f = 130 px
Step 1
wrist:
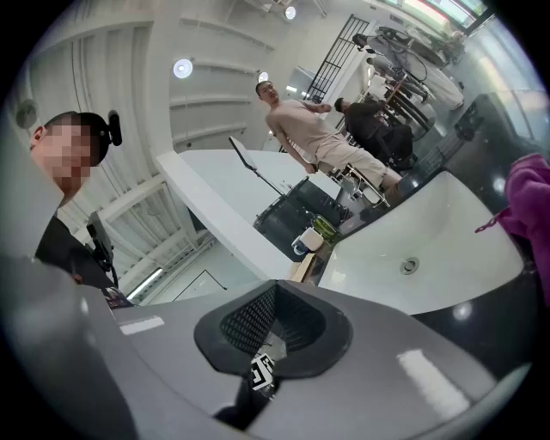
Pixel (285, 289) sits 3 inches from the camera.
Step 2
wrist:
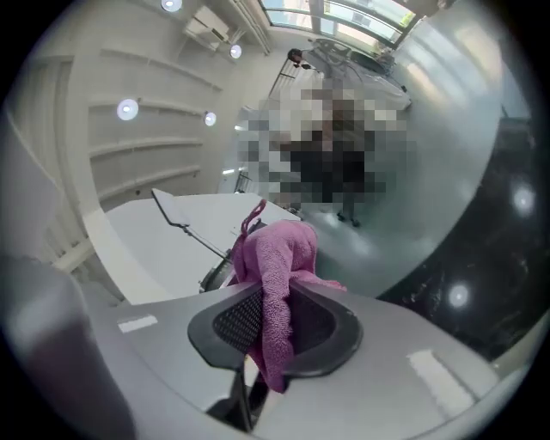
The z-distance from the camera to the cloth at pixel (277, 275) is 4 inches.
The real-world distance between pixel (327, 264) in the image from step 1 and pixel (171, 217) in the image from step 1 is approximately 125 inches.
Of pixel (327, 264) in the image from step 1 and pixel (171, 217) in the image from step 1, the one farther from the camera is pixel (171, 217) in the image from step 1.
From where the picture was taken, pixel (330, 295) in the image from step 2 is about 3 inches away.
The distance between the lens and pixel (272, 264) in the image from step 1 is 40 inches.
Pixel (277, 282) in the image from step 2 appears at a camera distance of 4 inches.
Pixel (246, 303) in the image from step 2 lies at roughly 3 inches from the camera.
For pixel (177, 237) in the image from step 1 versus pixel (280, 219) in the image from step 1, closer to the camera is pixel (280, 219) in the image from step 1.
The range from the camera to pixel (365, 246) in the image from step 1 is 15 inches.
